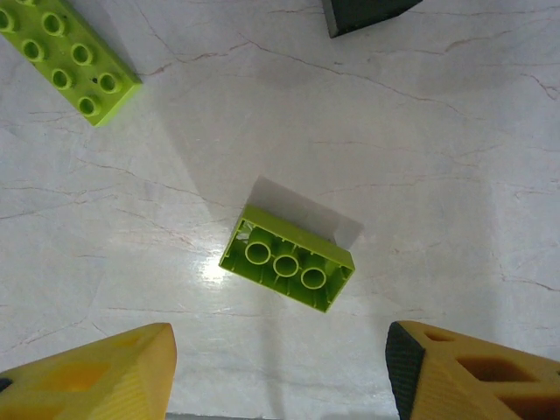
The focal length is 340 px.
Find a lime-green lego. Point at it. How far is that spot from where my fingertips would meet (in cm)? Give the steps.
Where the fingertips would meet: pixel (281, 340), depth ≈ 9.3 cm
Lime-green lego: pixel (47, 31), depth ≈ 15.0 cm
Ahead = object depth - fingertip depth = 15.0 - 9.3 = 5.7 cm
Right of the fingertips ≈ -10.2 cm
Down from the fingertips ≈ -11.4 cm
Distance = √(ahead² + right² + down²) = √(5.7² + (-10.2)² + (-11.4)²) = 16.3 cm
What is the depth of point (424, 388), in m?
0.072
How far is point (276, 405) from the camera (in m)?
0.244
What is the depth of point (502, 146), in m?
0.171
